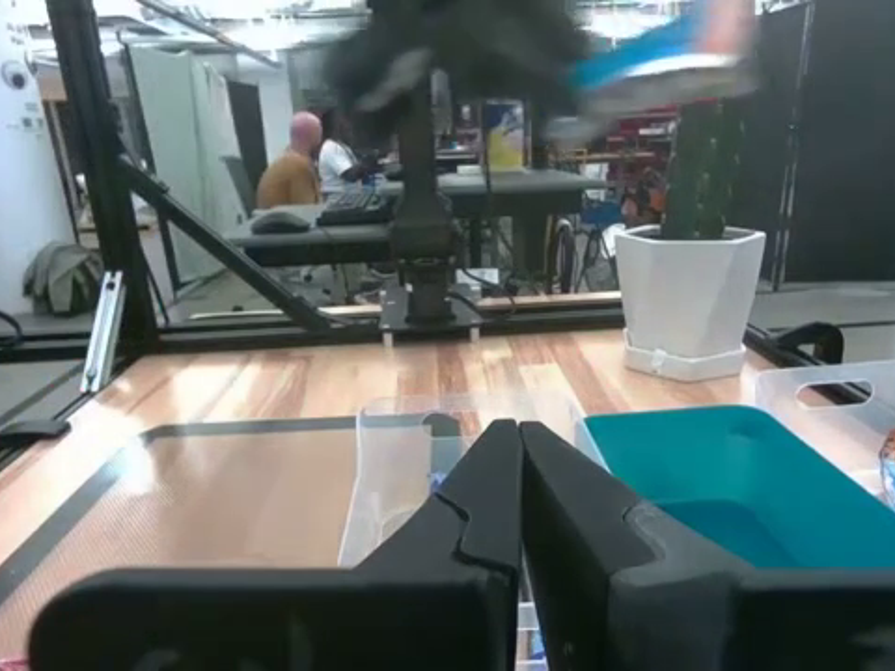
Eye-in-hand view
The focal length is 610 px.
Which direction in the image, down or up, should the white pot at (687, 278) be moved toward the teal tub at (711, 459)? Down
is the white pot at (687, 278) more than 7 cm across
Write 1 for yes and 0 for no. 1
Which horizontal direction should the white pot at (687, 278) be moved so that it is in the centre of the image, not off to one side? Left
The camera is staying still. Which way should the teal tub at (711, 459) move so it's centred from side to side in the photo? Left
